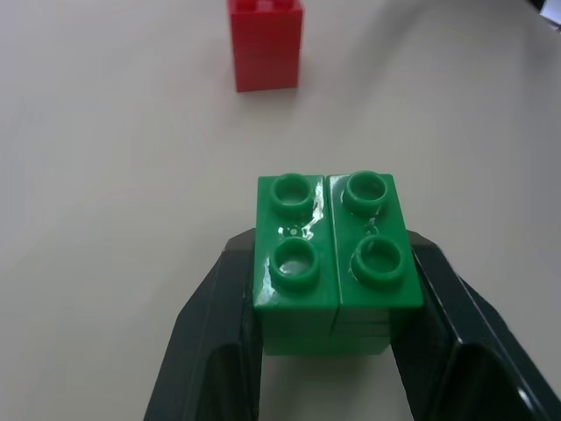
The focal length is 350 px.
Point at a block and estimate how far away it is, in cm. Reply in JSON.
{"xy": [294, 280], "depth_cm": 6.5}
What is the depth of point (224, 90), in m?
0.17
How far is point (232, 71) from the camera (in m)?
0.18
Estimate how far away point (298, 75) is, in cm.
16.4
